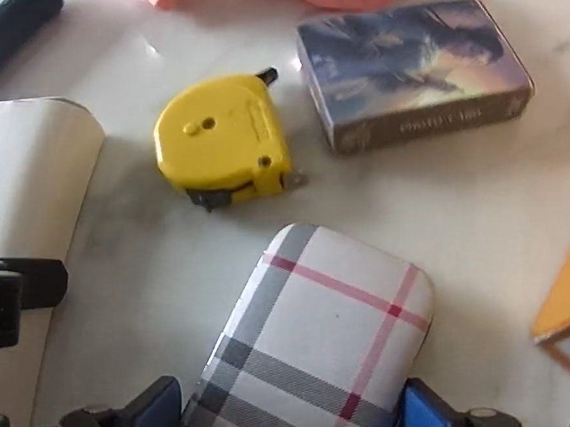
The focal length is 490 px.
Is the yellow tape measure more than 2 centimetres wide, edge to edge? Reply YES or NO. YES
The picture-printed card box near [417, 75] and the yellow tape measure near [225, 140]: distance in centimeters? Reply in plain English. Around 7.4 centimetres.
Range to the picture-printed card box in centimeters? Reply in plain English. Approximately 16.4 centimetres.
